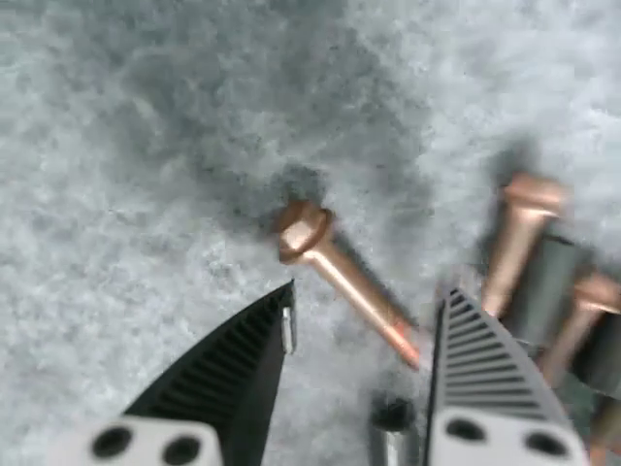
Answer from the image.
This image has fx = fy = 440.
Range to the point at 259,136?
120 millimetres

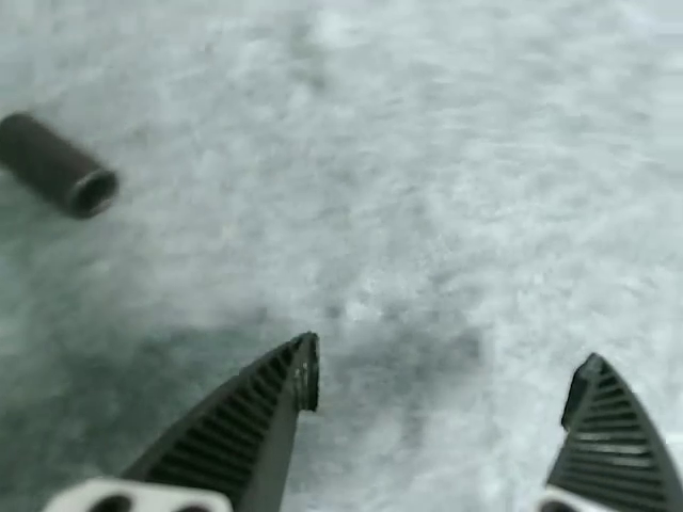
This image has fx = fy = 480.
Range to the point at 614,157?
151 millimetres

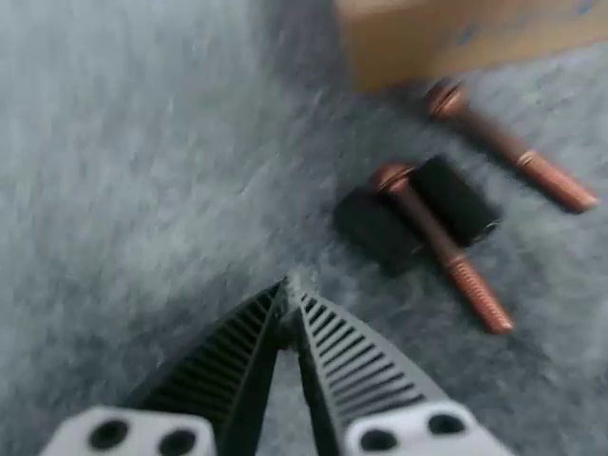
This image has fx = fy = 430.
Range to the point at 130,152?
202 millimetres

